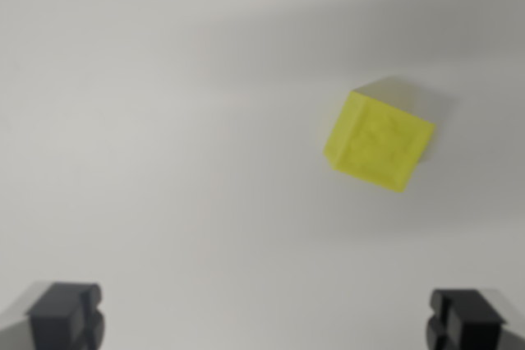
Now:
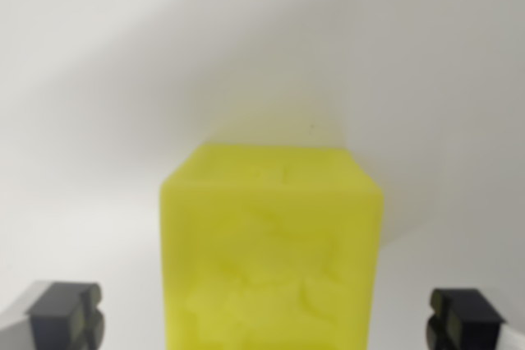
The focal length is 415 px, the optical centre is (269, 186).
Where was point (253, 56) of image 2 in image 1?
[388, 60]
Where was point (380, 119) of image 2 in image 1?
[427, 106]
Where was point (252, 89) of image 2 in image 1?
[381, 74]
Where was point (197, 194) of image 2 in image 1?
[374, 102]
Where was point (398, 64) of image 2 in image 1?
[442, 86]
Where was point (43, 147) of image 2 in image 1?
[283, 66]
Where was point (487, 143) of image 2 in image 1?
[464, 132]
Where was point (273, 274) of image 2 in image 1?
[385, 140]
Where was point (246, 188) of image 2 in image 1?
[389, 106]
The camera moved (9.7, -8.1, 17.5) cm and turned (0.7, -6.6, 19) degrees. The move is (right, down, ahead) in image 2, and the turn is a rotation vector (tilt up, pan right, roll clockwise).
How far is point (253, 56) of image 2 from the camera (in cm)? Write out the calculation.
In image 1: (388, 60)
Lens distortion: small
Corrected for the turn = (388, 60) rotated by (-0.7, 6.6, -19) degrees = (391, 20)
Disparity in x = 391 - 253 = 138 px
Pixels from centre = 391 - 269 = 122 px
Depth = (focal length · move right - pixels from centre · move ahead) / disparity = (415 · 9.7 - 122 · 17.5) / 138 = (4025.5 - 2135) / 138 = 1890.5 / 138 = 13.7 cm
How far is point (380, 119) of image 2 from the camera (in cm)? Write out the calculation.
In image 1: (427, 106)
Lens distortion: small
Corrected for the turn = (427, 106) rotated by (-0.7, 6.6, -19) degrees = (447, 50)
Disparity in y = 50 - 119 = -69 px
Pixels from centre = 50 - 186 = -136 px
Depth = (focal length · move down - pixels from centre · move ahead) / disparity = (415 · (-8.1) - (-136) · 17.5) / (-69) = (-3361.5 - (-2380)) / (-69) = -981.5 / (-69) = 14.2 cm
